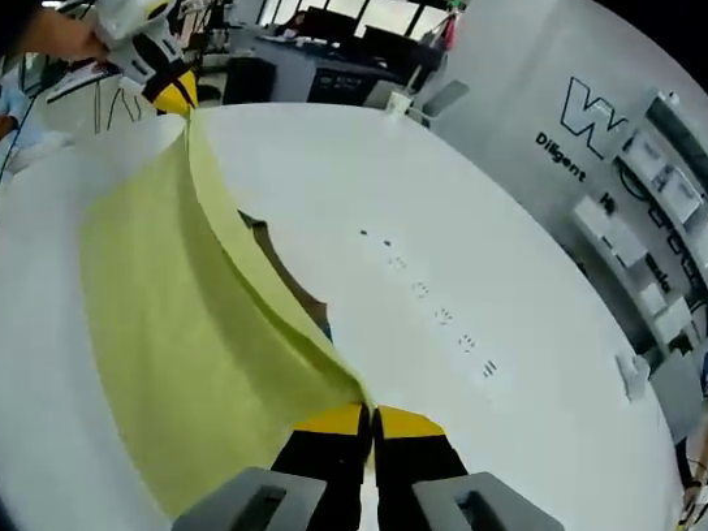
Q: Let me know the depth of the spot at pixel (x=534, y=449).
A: Roughly 21.3 cm.
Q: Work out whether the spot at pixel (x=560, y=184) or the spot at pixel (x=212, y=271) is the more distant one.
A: The spot at pixel (x=560, y=184), it's more distant.
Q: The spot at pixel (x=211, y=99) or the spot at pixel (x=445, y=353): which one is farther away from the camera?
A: The spot at pixel (x=211, y=99), it's more distant.
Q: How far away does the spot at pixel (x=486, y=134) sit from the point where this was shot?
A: About 204.1 cm.
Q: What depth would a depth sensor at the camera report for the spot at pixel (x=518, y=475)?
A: It's roughly 18.8 cm from the lens.
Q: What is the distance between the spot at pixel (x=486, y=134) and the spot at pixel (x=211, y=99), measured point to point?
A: Estimated: 274.5 cm.
